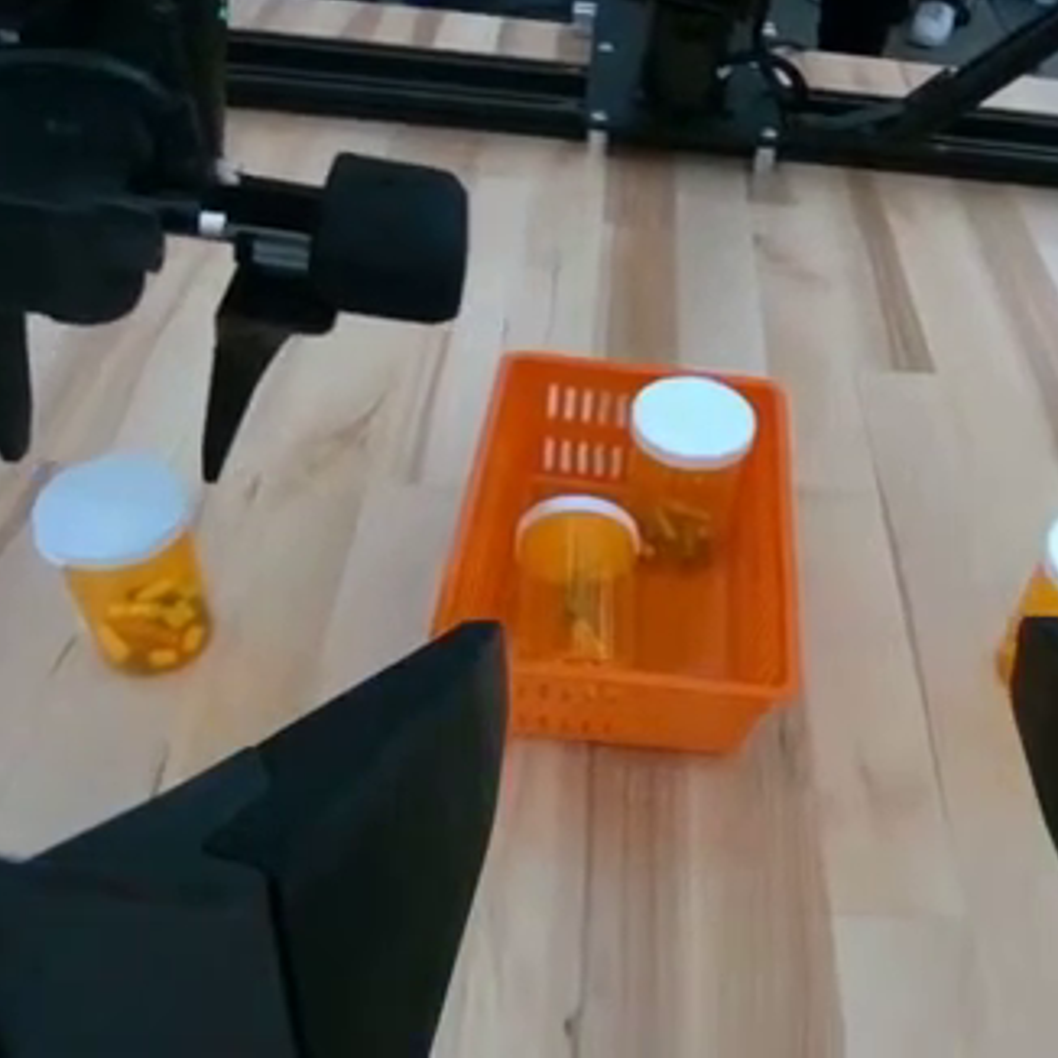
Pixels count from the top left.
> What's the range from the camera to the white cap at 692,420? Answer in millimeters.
383 millimeters
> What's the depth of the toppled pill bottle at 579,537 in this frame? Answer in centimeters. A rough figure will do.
37 centimeters
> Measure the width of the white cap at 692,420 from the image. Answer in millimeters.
44 millimeters
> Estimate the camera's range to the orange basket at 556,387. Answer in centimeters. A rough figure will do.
42 centimeters
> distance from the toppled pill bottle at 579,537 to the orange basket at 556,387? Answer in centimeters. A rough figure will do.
8 centimeters
